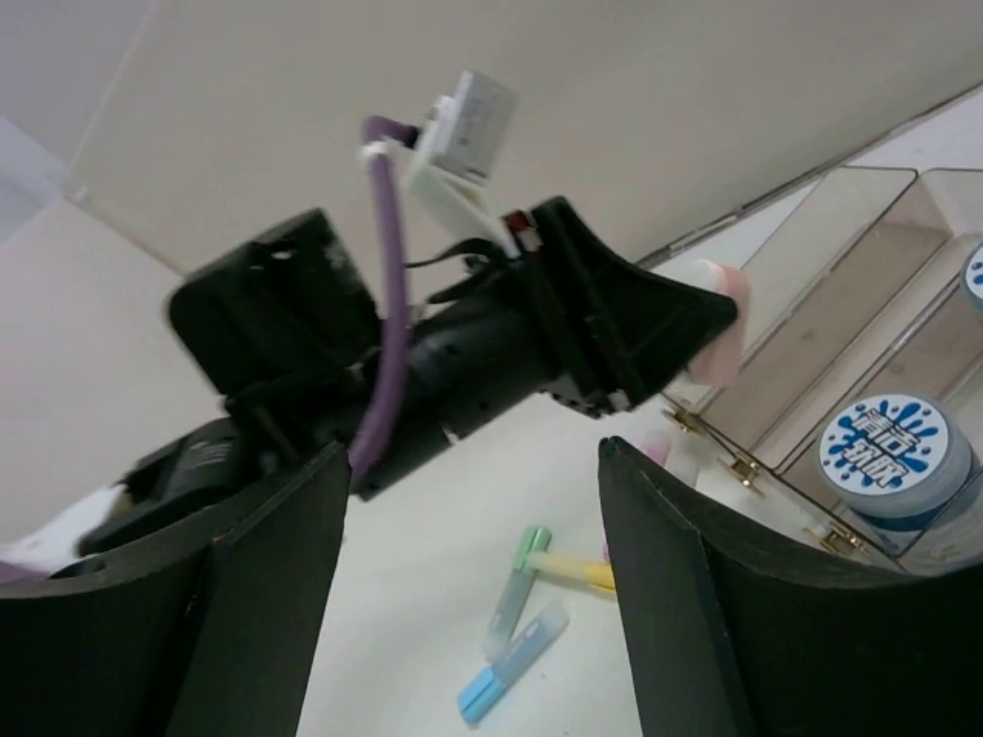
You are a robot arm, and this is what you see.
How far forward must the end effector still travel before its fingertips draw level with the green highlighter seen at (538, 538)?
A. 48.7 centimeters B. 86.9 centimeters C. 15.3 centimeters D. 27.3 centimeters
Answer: C.
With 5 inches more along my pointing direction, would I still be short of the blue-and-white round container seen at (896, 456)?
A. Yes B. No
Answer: B.
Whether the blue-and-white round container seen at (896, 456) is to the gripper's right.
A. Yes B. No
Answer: A.
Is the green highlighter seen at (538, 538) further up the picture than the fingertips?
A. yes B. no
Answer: B.
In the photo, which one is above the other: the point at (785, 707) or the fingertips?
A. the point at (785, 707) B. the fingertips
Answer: B.
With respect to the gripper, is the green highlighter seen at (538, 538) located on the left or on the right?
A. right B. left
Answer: A.
